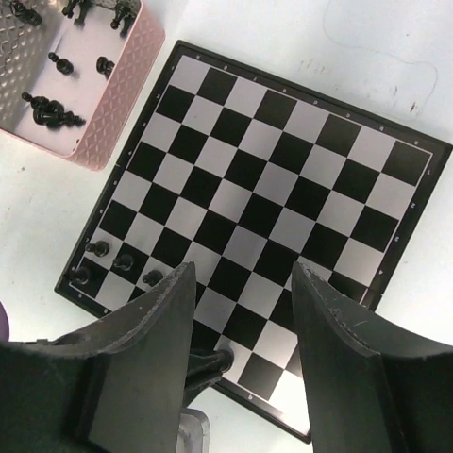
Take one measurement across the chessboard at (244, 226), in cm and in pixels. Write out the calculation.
Actual size: about 27.8 cm
Edge pixels: (117, 163), (381, 295)
Size in the image = sqrt((381 - 117)^2 + (295 - 163)^2) = 295 px
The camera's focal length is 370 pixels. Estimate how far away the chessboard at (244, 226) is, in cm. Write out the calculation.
Depth = focal length * actual size / size in the image = 370 * 27.8 / 295 = 34.9 cm
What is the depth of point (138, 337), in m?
0.08
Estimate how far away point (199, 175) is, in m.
0.35
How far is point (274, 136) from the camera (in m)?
0.34
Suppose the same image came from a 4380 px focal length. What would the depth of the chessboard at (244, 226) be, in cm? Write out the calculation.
Depth = focal length * actual size / size in the image = 4380 * 27.8 / 295 = 412.8 cm
